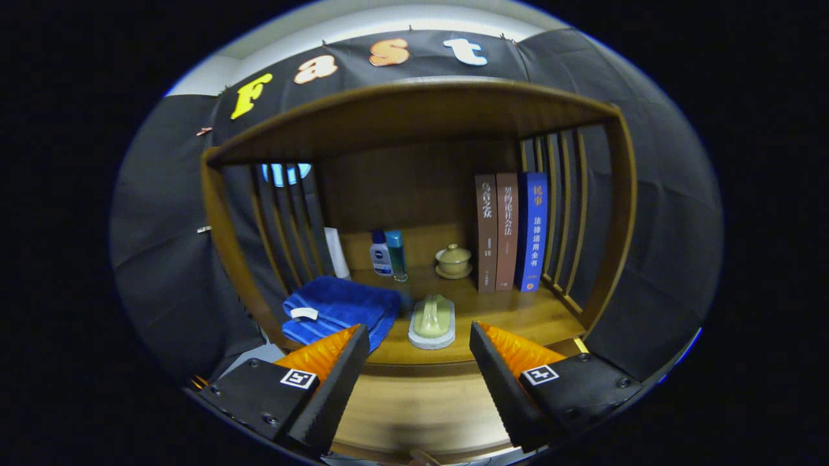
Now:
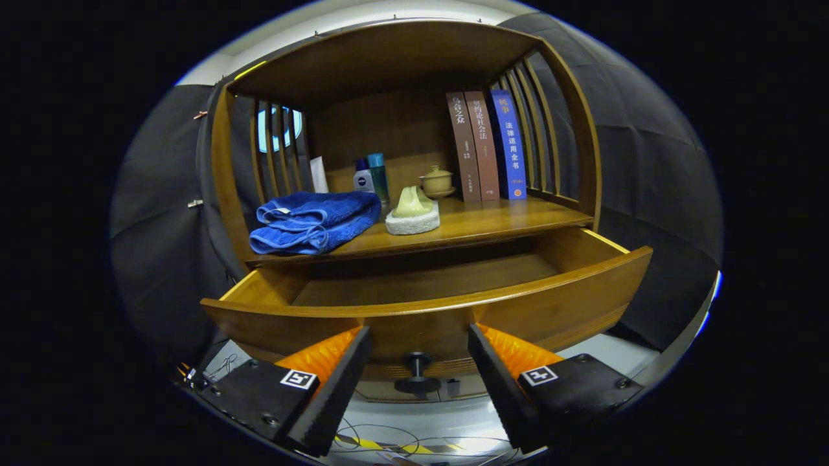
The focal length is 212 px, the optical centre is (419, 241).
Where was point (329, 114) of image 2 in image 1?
[341, 168]
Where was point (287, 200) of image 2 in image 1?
[310, 291]
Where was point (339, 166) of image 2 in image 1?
[353, 229]
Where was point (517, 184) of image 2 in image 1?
[531, 279]
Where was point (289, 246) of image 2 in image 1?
hidden
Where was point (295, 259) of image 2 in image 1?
hidden
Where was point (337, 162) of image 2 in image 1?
[352, 224]
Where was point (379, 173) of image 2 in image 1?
[397, 250]
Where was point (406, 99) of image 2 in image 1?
[427, 158]
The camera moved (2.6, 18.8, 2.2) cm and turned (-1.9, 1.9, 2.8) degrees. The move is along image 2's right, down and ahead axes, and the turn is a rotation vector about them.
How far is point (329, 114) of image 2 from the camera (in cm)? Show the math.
In image 1: (341, 168)
Lens distortion: too large to triangulate
Depth: about 45.2 cm
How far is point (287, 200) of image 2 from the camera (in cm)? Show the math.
In image 1: (310, 291)
Lens distortion: too large to triangulate
Depth: about 31.9 cm
